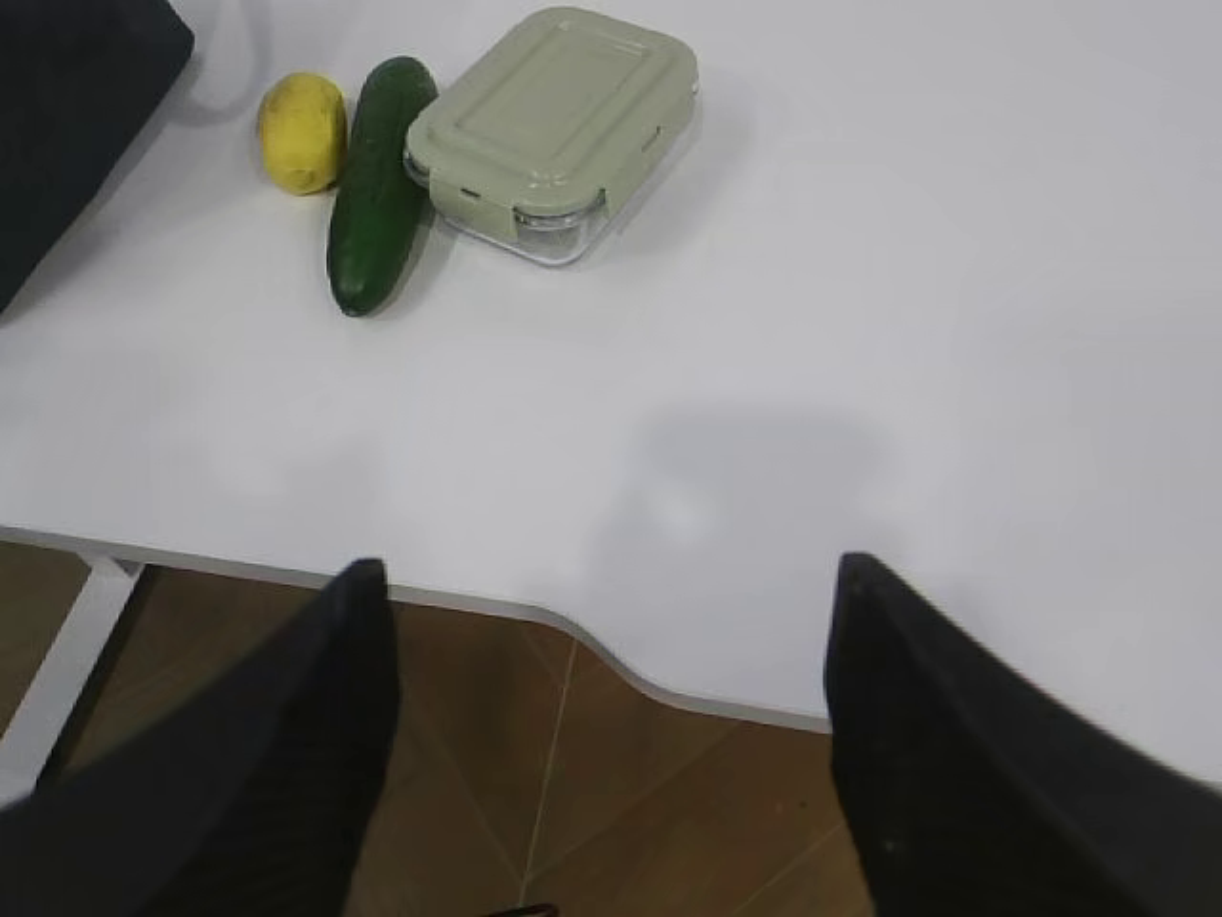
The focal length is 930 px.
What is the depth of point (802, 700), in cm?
33.6
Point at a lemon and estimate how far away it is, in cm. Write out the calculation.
Position in the image: (302, 123)
Endpoints: (302, 73), (302, 193)
Size in pixels = 193 - 73 = 120 px
Real size: about 6.1 cm
Distance from the camera = focal length * real size / size in pixels = 930 * 6.1 / 120 = 47.3 cm
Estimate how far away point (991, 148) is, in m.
0.498
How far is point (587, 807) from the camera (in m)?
1.126
